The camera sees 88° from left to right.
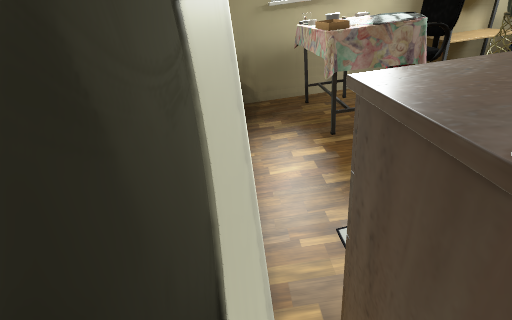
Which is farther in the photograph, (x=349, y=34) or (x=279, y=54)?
(x=279, y=54)

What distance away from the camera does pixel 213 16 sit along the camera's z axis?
0.05 metres

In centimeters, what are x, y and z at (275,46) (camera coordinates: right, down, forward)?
(20.4, -118.5, 278.3)

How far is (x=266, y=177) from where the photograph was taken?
1.69 metres

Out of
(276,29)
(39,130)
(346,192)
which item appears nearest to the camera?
(39,130)

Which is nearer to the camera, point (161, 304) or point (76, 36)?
point (76, 36)

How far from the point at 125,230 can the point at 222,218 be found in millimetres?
346

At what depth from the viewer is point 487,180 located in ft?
0.72

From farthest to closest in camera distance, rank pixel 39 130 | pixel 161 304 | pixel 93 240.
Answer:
pixel 161 304, pixel 93 240, pixel 39 130

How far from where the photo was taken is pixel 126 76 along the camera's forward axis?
388 mm

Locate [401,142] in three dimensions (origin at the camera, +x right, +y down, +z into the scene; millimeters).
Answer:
(183, -22, 335)

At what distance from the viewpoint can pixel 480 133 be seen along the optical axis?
8.88 inches

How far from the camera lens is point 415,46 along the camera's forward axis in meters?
1.75

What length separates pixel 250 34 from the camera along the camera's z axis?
2708 millimetres

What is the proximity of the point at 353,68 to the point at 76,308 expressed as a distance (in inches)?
75.00

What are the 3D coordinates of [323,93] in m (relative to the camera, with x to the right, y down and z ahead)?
(0.767, -0.756, 3.030)

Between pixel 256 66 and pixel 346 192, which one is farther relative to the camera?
pixel 256 66

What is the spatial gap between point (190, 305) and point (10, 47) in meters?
0.50

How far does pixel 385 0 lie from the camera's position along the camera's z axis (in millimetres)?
2661

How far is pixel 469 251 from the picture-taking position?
0.25 metres

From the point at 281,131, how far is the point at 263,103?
2.693 ft

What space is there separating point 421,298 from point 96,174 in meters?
0.42

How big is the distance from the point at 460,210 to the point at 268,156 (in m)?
1.67
